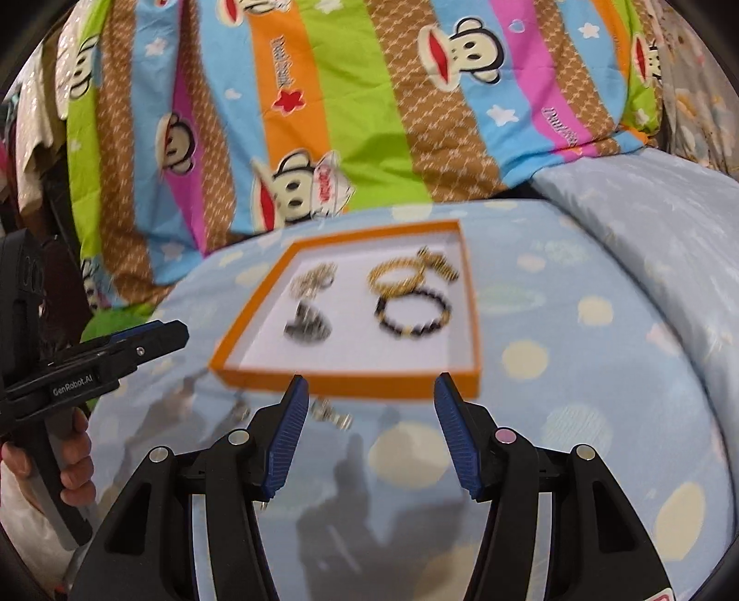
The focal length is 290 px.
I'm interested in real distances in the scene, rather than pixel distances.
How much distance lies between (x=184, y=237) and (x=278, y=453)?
713mm

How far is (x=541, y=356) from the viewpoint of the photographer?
0.587 feet

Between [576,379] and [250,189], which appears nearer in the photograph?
[576,379]

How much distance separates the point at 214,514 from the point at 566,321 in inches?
9.79

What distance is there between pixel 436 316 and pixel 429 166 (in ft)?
1.131

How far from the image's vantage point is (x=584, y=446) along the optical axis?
0.063 metres

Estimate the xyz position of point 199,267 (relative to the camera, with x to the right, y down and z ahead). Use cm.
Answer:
(-32.5, -8.1, 46.8)

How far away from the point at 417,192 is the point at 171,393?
1.605 feet

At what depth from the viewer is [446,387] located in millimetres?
105

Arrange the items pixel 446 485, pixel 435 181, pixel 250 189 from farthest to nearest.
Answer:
pixel 250 189 → pixel 435 181 → pixel 446 485

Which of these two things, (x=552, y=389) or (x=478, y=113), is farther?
(x=478, y=113)

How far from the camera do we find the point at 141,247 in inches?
20.48

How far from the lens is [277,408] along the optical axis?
0.093m

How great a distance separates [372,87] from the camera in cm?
45.0

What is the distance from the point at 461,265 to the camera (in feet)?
0.917

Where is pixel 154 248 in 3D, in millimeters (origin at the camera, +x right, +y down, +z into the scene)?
(-536, -153, 545)

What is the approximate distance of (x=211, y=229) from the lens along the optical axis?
580 millimetres

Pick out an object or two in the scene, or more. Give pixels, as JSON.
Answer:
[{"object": "gold bangle", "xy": [397, 280]}, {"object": "black bead bracelet", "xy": [414, 315]}]
